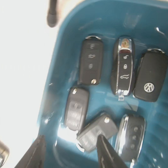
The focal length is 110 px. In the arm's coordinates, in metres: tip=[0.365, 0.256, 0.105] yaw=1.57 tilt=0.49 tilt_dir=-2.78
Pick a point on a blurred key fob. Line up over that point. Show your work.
Blurred key fob: at (97, 129)
Going straight down, the gripper lands at: (80, 111)
Error right in the image ≈ 0.027 m
Error up in the image ≈ -0.025 m
Image right, in the arm's axes = (cos(yaw), sin(yaw)) = (cos(1.57), sin(1.57)) = (0.001, 1.000)
Image up, in the arm's axes = (-sin(yaw), cos(yaw)) = (-1.000, 0.001)
Move = error right * image right + error up * image up = 0.027 * (0.001, 1.000) + (-0.025) * (-1.000, 0.001) = (0.025, 0.027) m
New position = tip + move = (0.365, 0.256) + (0.025, 0.027) = (0.390, 0.283) m
Distance to move = sqrt(0.025^2 + 0.027^2) = 0.037 m
Lined up before moving (within 0.02 m)? 0.037 >= 0.02, so no
